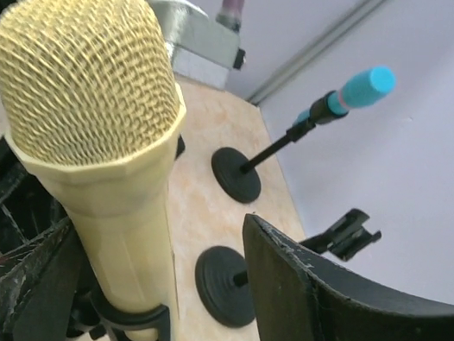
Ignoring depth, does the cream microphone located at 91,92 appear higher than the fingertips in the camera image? yes
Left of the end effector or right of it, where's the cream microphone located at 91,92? left
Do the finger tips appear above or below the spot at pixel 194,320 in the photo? above
